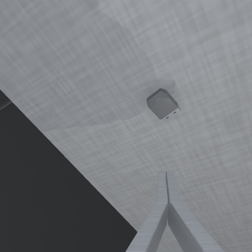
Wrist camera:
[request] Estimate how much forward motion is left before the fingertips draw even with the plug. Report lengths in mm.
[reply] 120
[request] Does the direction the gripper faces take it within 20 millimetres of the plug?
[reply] Yes.
